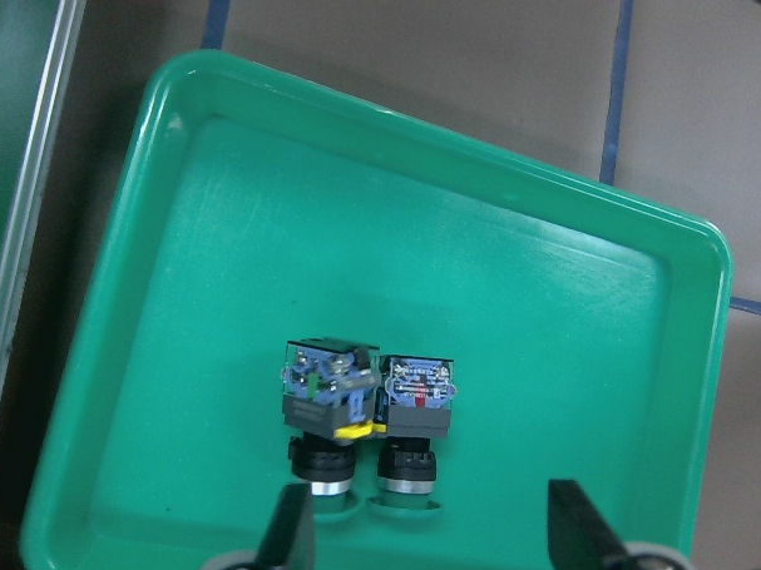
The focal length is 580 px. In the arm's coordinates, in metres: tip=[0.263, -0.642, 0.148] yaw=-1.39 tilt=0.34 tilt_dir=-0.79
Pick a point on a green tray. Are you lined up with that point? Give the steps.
Green tray: pixel (221, 251)
Where the gripper would land: (345, 450)
Error right in the image ~ -0.057 m
Error up in the image ~ 0.096 m
Image right, in the arm's axes = (cos(yaw), sin(yaw)) = (cos(-1.39), sin(-1.39)) = (0.180, -0.984)
Image up, in the arm's axes = (-sin(yaw), cos(yaw)) = (0.984, 0.180)
Move = error right * image right + error up * image up = -0.057 * (0.180, -0.984) + 0.096 * (0.984, 0.180) = (0.084, 0.073) m
New position = tip + move = (0.263, -0.642) + (0.084, 0.073) = (0.347, -0.569) m
Length of the move = sqrt(0.084**2 + 0.073**2) = 0.111 m
Lined up (within 0.02 m)? 0.111 >= 0.02, so no
